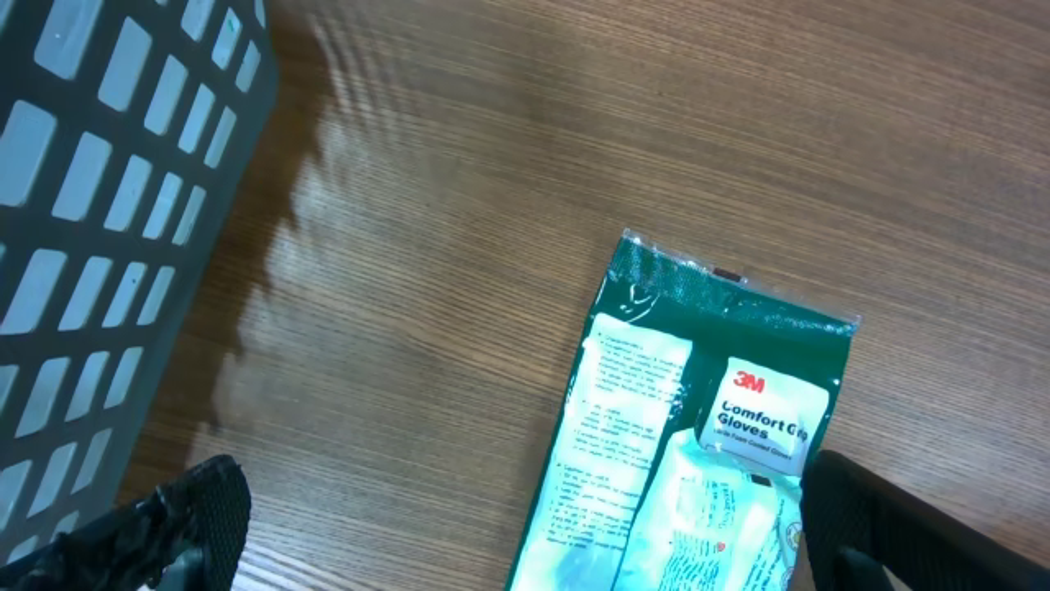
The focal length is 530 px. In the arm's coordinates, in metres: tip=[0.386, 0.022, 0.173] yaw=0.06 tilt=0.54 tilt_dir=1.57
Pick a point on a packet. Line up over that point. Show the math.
Packet: pixel (706, 380)
Going straight down, the gripper lands at: (510, 391)
Error right in the picture ≈ 0.099 m
Error up in the picture ≈ 0.007 m
Picture right, in the arm's axes = (cos(yaw), sin(yaw)) = (cos(0.06), sin(0.06)) = (0.998, 0.060)
Picture up, in the arm's axes = (-sin(yaw), cos(yaw)) = (-0.060, 0.998)
Move = error right * picture right + error up * picture up = 0.099 * (0.998, 0.060) + 0.007 * (-0.060, 0.998) = (0.098, 0.013) m
Goal = tip + move = (0.386, 0.022) + (0.098, 0.013) = (0.484, 0.035) m
Length of the move = sqrt(0.098^2 + 0.013^2) = 0.099 m
Lined up to begin with (within 0.02 m)? 0.099 >= 0.02, so no
